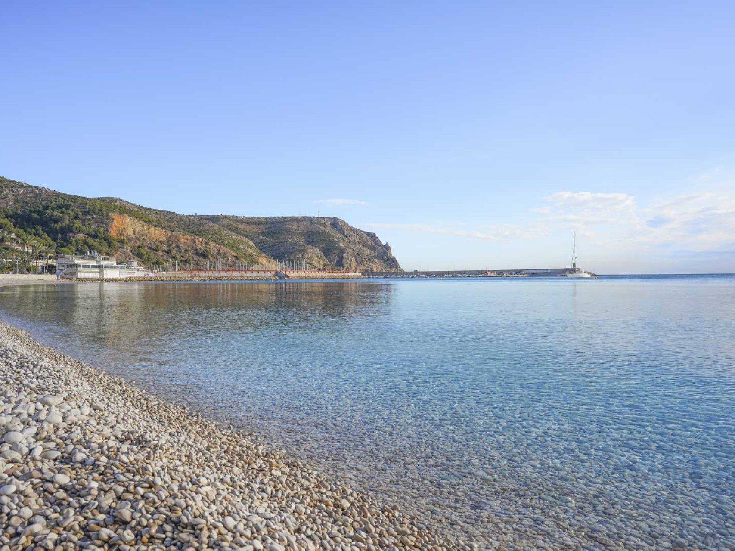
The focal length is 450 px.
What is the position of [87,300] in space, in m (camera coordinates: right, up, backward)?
(-33.91, -3.14, -54.98)

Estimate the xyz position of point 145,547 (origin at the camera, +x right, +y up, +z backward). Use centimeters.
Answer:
(-225, -277, -460)

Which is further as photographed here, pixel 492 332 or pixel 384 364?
pixel 492 332

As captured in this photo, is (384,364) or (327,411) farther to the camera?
(384,364)

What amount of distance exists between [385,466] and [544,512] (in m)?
2.96

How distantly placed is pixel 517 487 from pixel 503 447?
1834 mm

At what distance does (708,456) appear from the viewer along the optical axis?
30.2ft

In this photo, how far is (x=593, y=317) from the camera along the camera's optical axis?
37401 mm

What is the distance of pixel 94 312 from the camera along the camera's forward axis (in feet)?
129

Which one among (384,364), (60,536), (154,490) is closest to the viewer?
(60,536)

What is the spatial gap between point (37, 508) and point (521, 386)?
13.2 m

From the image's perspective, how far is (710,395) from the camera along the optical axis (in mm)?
13619

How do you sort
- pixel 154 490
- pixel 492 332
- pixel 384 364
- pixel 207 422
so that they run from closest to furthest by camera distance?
pixel 154 490 < pixel 207 422 < pixel 384 364 < pixel 492 332

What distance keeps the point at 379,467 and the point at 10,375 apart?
33.3 ft

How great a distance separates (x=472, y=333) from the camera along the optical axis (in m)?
27.8

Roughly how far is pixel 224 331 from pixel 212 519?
24830 mm

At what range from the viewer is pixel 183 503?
528 centimetres

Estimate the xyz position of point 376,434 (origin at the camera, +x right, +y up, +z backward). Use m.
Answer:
(0.22, -3.74, -10.51)

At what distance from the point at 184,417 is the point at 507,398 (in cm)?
899

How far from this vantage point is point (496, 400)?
43.3ft

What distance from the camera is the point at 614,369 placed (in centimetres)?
1752

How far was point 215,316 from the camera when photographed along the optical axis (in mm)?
38192

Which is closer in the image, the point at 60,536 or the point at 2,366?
the point at 60,536
